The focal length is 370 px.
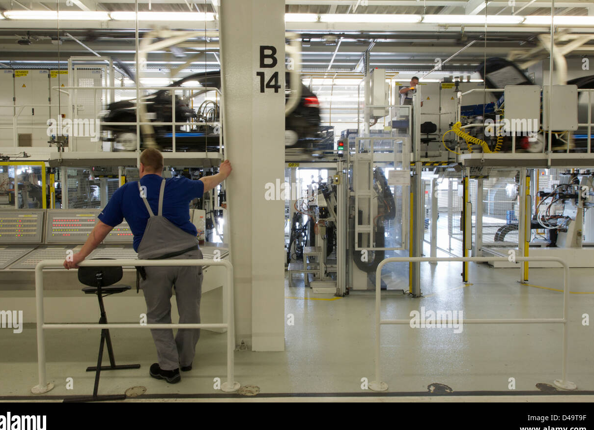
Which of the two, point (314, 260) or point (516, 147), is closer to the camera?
point (516, 147)

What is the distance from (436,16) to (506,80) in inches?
95.8

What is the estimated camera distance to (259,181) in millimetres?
3781

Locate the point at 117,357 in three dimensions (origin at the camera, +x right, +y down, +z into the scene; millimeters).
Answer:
(-1844, 1464, 3725)

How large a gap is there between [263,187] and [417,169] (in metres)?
3.32

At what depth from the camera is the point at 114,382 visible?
10.4 feet

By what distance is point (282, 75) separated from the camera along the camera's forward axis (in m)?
3.74

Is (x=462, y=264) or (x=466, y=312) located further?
(x=462, y=264)

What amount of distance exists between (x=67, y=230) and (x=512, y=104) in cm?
620

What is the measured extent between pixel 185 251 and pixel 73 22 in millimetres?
7157

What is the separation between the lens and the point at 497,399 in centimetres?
288

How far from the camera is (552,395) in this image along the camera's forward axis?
296cm

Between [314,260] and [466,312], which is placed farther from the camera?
[314,260]

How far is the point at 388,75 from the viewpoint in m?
9.85

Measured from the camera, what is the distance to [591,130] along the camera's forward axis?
21.3ft

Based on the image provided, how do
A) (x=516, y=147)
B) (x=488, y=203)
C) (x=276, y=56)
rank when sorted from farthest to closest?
(x=488, y=203) → (x=516, y=147) → (x=276, y=56)

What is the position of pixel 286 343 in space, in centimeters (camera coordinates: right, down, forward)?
(-12, 143, 408)

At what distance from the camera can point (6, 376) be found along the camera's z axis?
10.7 feet

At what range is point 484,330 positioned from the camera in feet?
14.8

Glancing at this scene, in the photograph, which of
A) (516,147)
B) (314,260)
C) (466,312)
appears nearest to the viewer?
(466,312)

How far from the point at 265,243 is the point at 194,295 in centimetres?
93
